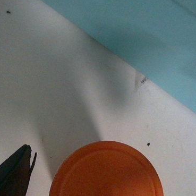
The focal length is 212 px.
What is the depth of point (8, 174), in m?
0.08
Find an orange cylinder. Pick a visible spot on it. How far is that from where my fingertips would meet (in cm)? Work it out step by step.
Where the fingertips would meet: at (107, 146), depth ~ 10.0 cm
Orange cylinder: at (106, 187), depth ~ 8.4 cm
Ahead = object depth - fingertip depth = 8.4 - 10.0 = -1.6 cm
Right of the fingertips ~ -0.2 cm
Down from the fingertips ~ 1.3 cm
Straight-line distance = sqrt(ahead**2 + right**2 + down**2) = sqrt((-1.6)**2 + (-0.2)**2 + 1.3**2) = 2.1 cm
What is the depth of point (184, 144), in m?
0.18
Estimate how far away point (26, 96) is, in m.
0.17
